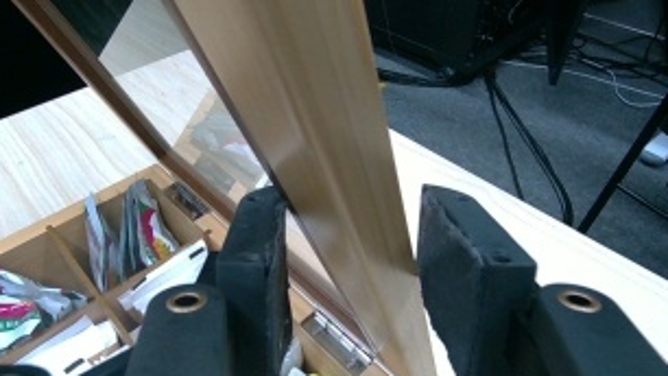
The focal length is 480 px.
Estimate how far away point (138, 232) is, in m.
0.28
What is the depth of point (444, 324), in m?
0.09
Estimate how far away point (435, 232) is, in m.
0.09
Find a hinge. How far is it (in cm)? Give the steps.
Location: (326, 333)
Endpoints: (309, 317), (365, 368)
Apparent size = sqrt((365 - 309)^2 + (368 - 317)^2) = 76 px
True size ≈ 3.8 cm
Depth = focal length * true size / apparent size = 480 * 3.8 / 76 = 24.0 cm
